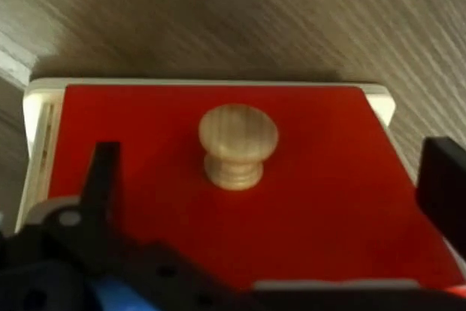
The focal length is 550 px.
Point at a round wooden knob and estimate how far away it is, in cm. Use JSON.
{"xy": [237, 129], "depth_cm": 17.4}
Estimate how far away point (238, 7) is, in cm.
21.4
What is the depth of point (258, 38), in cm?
22.4
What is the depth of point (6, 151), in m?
0.258
